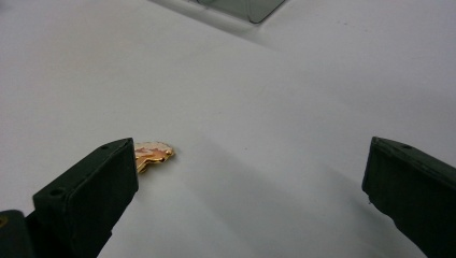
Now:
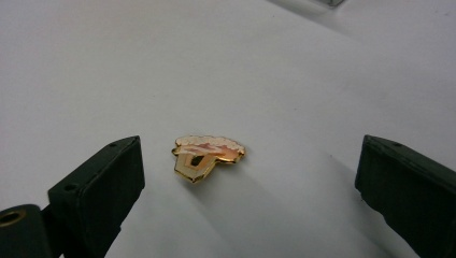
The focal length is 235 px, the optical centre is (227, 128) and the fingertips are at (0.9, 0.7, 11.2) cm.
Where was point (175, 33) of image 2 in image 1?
[126, 58]
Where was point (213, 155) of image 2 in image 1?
[145, 157]
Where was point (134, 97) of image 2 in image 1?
[89, 115]
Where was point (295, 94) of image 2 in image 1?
[221, 100]
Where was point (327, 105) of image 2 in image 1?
[246, 107]
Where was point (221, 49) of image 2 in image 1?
[163, 68]
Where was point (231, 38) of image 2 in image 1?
[172, 57]
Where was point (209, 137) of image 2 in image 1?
[146, 142]
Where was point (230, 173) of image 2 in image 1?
[163, 171]
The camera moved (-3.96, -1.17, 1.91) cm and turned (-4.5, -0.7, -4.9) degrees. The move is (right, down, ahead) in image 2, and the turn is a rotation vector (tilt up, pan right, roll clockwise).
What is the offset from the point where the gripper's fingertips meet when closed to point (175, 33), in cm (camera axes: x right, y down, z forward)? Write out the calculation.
Same point in image 1: (126, 58)
Lens distortion: small
Corrected for the turn = (126, 58) rotated by (4.5, 0.7, 4.9) degrees = (134, 29)
Parallax in x = 134 - 175 = -41 px
Pixels from centre = 134 - 227 = -93 px
Depth = (focal length · move right - pixels from centre · move ahead) / parallax = (235 · (-3.96) - (-93) · 1.91) / (-41) = (-930.6 - (-177.63)) / (-41) = -752.97 / (-41) = 18.4 cm
Right of the camera = (x - centre x) · depth / focal length = (175 - 227) · 18.4 / 235 = -4.1 cm
Down from the camera = (y - centre y) · depth / focal length = (33 - 128) · 18.4 / 235 = -7.4 cm
Offset = (right, down, depth) - fingertips = (-4.1, -7.4, 18.4) - (0.9, 0.7, 11.2) = (-5.0, -8.1, 7.2) cm
Between the fingers? no
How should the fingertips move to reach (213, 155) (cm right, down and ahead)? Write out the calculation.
Same point in image 1: (145, 157)
Lens distortion: small
Corrected for the turn = (145, 157) rotated by (4.5, 0.7, 4.9) degrees = (147, 131)
Parallax in x = 147 - 213 = -66 px
Pixels from centre = 147 - 227 = -80 px
Depth = (focal length · move right - pixels from centre · move ahead) / parallax = (235 · (-3.96) - (-80) · 1.91) / (-66) = (-930.6 - (-152.8)) / (-66) = -777.8 / (-66) = 11.8 cm
Right of the camera = (x - centre x) · depth / focal length = (213 - 227) · 11.8 / 235 = -0.7 cm
Down from the camera = (y - centre y) · depth / focal length = (155 - 128) · 11.8 / 235 = 1.4 cm
Offset = (right, down, depth) - fingertips = (-0.7, 1.4, 11.8) - (0.9, 0.7, 11.2) = (-1.6, 0.7, 0.6) cm
Between the fingers? yes
